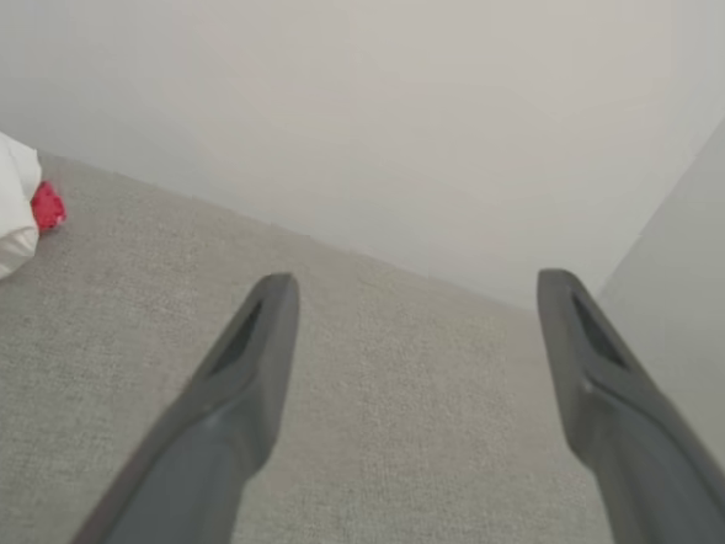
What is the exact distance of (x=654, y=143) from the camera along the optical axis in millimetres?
664

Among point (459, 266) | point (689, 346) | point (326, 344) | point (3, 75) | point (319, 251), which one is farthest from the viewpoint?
point (689, 346)

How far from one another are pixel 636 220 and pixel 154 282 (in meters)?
0.60

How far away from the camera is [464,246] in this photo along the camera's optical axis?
72.6 centimetres

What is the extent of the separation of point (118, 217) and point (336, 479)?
21.0cm

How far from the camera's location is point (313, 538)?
0.822 ft

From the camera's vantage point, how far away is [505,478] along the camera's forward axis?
1.036 feet

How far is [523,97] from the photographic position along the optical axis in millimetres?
618

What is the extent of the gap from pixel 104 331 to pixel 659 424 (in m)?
0.27

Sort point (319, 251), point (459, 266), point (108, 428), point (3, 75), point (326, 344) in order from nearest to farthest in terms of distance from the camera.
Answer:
point (108, 428), point (326, 344), point (319, 251), point (3, 75), point (459, 266)

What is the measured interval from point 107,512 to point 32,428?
0.653ft

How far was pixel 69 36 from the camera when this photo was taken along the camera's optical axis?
553 mm

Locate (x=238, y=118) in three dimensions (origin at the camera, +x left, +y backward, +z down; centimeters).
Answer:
(12.5, -61.2, -15.5)

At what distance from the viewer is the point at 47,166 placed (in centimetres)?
40.2

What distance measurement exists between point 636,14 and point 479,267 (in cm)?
34.2

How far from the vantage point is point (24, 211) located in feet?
0.88

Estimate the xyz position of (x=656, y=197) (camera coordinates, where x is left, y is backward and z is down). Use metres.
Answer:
(-0.362, -0.707, -0.089)

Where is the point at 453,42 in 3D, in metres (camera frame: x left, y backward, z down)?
(-0.090, -0.579, -0.230)

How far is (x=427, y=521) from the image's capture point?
0.28 meters

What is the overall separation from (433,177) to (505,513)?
431 mm

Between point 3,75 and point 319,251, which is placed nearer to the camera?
point 319,251

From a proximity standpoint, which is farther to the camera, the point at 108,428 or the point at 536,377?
the point at 536,377

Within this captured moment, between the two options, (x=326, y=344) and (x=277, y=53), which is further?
(x=277, y=53)
